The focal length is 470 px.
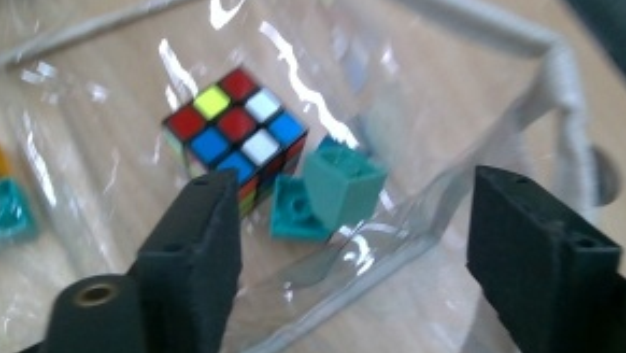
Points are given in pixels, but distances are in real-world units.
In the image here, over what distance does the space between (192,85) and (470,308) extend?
231mm

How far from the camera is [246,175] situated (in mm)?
239

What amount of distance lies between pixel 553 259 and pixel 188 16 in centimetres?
31.8

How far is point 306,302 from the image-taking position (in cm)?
27.7

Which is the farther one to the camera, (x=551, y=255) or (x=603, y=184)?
(x=603, y=184)

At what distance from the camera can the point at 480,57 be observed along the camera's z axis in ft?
1.190

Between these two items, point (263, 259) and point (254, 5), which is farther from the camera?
point (254, 5)

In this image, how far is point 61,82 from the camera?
0.991ft

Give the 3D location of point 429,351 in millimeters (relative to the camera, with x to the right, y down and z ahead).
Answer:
(69, 104, 279)

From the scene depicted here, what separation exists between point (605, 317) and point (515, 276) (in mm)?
15

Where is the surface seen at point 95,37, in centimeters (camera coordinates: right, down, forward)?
(-14.8, -9.4, 31.7)

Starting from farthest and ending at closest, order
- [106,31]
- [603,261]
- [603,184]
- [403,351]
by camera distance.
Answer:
[603,184], [106,31], [403,351], [603,261]

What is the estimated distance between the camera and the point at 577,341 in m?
0.072

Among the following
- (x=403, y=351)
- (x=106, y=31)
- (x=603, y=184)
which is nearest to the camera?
(x=403, y=351)

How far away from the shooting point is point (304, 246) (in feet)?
0.949

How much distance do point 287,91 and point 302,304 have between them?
0.470 feet

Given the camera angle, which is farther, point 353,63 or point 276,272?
point 353,63

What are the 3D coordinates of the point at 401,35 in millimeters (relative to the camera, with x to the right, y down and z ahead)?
(68, -109, 358)

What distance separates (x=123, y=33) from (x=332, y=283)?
0.721ft

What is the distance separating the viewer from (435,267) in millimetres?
298

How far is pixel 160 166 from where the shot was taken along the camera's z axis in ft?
0.961

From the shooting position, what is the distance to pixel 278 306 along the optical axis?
0.274m

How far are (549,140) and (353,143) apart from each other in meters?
0.151
